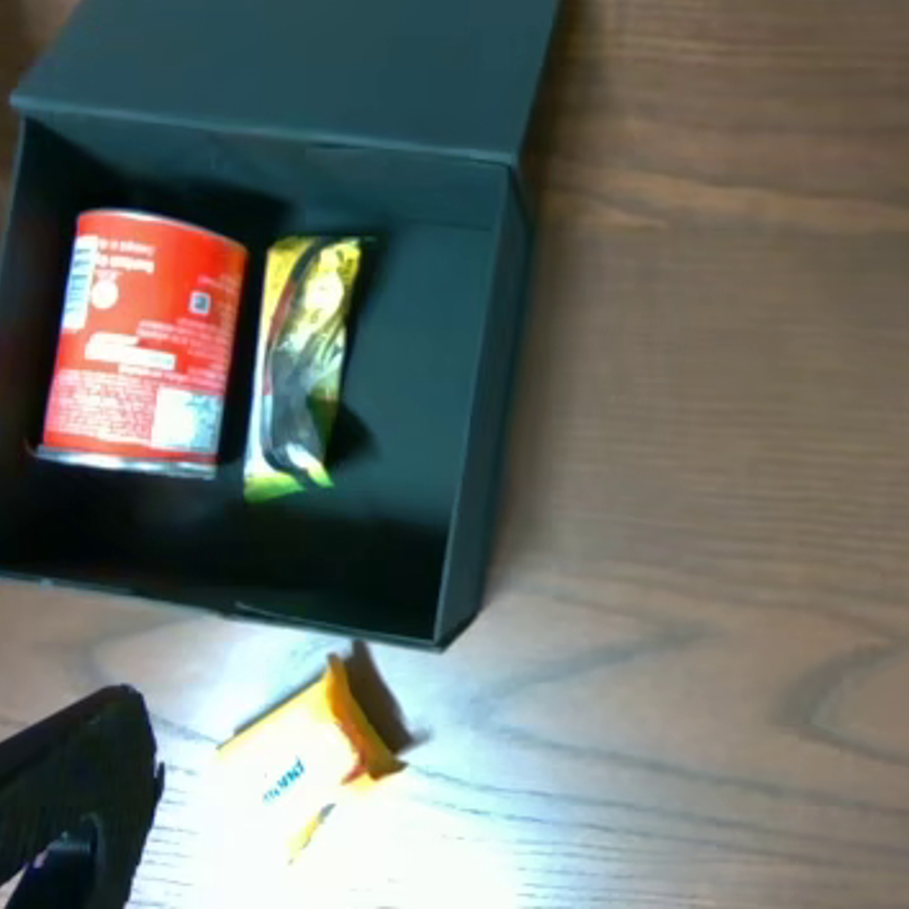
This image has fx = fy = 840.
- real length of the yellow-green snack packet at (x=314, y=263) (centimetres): 11.2
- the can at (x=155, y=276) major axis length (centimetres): 9.9
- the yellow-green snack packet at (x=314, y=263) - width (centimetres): 3.5
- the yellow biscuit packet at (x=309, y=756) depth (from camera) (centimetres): 35.2
